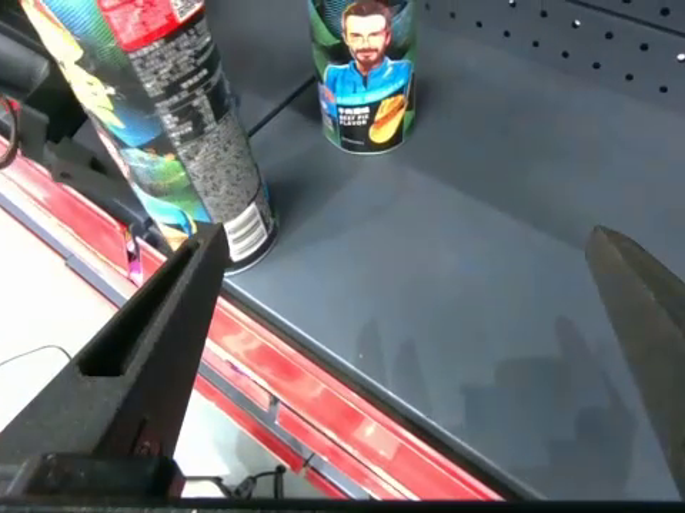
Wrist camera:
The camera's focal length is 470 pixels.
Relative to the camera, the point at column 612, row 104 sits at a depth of 13.0 inches.
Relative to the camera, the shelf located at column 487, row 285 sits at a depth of 10.3 inches.
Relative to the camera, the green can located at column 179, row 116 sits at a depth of 7.2 inches.
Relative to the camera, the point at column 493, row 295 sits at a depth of 10.2 inches.
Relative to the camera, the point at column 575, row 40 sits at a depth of 13.1 inches.
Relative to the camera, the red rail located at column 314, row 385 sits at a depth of 9.8 inches.
